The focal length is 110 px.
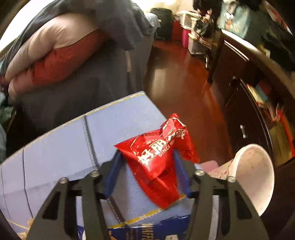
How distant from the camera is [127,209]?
0.316 ft

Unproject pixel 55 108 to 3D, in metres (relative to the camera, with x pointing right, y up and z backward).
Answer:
(-0.269, 0.041, -0.246)

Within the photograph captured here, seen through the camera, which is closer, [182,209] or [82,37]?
[182,209]

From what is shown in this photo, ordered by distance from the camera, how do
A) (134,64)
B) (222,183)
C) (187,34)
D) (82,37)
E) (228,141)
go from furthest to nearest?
(187,34), (228,141), (134,64), (82,37), (222,183)

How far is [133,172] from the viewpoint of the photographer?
0.372ft

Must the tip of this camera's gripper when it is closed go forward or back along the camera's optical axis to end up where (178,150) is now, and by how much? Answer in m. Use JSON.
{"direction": "back", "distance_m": 0.021}

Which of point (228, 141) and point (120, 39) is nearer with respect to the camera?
point (120, 39)

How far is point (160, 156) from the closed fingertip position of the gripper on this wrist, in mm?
29

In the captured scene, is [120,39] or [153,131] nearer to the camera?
[153,131]

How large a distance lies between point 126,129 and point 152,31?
103.3cm

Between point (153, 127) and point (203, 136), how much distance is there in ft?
2.27

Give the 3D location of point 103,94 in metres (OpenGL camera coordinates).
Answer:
(-0.102, 0.063, -0.239)

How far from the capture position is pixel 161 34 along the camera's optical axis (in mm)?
1782

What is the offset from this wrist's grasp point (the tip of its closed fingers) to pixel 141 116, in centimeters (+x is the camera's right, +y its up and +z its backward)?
(-0.9, 4.4, -3.7)

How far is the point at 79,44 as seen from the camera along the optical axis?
142 mm

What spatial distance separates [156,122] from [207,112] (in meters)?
0.84

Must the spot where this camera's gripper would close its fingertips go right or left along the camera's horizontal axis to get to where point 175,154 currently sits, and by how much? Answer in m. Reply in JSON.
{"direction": "right", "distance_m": 0.027}

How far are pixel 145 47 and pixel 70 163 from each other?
817 millimetres

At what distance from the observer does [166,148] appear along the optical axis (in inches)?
4.27

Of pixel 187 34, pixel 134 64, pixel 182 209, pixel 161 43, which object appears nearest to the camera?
pixel 182 209

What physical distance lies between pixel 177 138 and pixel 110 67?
0.23 m

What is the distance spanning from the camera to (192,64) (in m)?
1.31

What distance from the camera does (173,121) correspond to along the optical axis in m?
0.12

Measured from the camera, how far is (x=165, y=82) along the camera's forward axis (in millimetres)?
1045

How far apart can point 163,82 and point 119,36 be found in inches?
36.16

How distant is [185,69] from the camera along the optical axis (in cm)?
122.2

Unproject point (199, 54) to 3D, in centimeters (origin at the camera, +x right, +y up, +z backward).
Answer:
(80.6, 106.5, -140.3)
